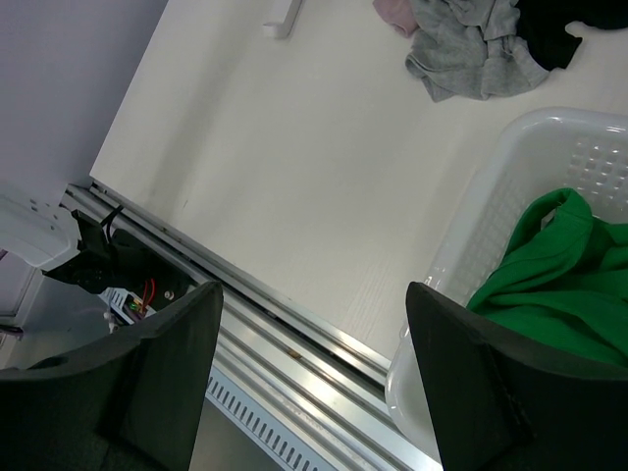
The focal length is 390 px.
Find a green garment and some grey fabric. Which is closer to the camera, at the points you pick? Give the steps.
Green garment: at (556, 289), depth ≈ 30.1 cm
Grey fabric: at (467, 53), depth ≈ 39.9 cm
Comparison: 30.1 < 39.9
Closer: green garment
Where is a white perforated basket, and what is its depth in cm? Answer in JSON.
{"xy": [554, 147], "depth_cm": 28.9}
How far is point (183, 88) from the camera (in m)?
0.649
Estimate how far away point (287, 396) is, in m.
0.446
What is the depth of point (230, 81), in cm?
59.5
